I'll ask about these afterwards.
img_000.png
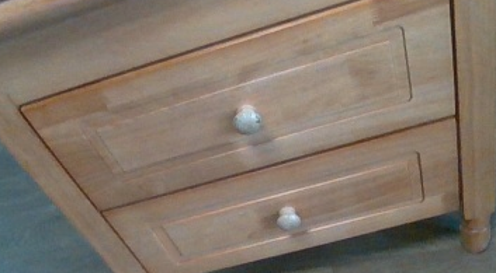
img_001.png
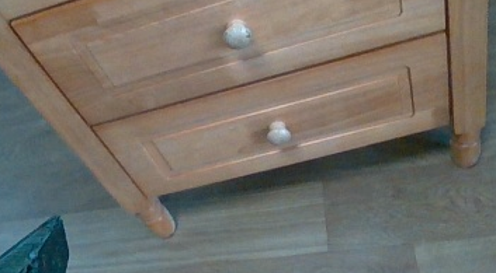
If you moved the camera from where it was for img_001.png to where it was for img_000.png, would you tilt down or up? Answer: up
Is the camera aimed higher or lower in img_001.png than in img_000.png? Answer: lower
